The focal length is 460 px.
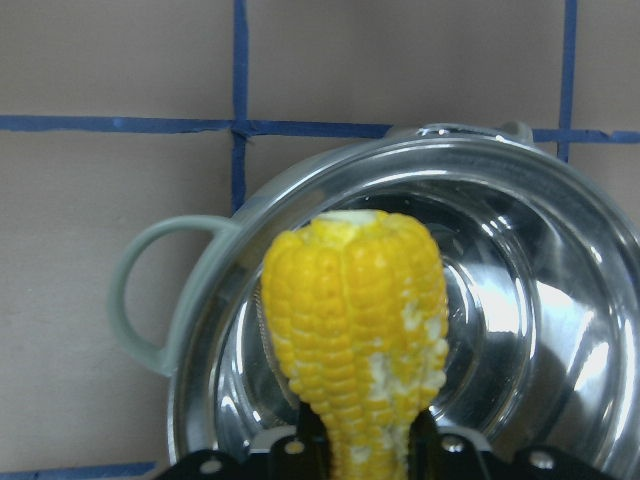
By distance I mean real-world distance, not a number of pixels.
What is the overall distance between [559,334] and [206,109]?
0.864 ft

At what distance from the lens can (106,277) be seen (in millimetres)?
312

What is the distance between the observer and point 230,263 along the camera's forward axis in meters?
0.194

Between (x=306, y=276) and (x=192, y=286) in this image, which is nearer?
(x=306, y=276)

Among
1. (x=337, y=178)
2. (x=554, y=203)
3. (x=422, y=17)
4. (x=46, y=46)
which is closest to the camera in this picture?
(x=337, y=178)

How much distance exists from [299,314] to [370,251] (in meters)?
0.023

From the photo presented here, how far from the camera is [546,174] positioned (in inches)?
8.33

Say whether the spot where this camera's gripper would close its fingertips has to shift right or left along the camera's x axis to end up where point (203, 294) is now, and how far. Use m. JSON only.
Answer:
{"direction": "left", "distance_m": 0.062}

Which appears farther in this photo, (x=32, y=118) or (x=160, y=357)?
(x=32, y=118)

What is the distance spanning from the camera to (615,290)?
236mm

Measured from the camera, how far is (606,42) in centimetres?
34.7

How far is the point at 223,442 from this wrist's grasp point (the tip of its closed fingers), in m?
0.093

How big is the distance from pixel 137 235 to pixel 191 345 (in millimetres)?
144

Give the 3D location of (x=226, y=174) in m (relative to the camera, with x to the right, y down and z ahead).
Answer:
(-0.066, -0.046, 0.317)

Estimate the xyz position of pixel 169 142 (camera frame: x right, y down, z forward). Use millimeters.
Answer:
(-102, -66, 309)

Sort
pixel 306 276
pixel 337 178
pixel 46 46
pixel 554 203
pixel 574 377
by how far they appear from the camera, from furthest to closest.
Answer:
pixel 46 46 > pixel 574 377 > pixel 554 203 > pixel 337 178 > pixel 306 276

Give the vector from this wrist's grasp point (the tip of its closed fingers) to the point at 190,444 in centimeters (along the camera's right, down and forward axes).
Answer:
(-7.0, 3.0, 4.0)

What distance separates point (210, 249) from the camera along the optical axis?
0.204m

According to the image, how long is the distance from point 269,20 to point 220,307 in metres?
0.210

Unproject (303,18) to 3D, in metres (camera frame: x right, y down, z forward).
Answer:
(-0.013, -0.152, 0.315)

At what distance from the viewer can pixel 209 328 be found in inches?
7.78

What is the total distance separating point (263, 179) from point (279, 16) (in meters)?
0.110

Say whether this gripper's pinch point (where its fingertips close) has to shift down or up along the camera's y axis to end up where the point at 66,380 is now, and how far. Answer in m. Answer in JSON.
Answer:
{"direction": "down", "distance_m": 0.037}

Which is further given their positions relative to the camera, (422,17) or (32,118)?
(422,17)

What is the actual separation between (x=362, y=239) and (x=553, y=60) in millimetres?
311

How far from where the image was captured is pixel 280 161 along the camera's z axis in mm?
321

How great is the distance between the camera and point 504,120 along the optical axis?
1.121ft
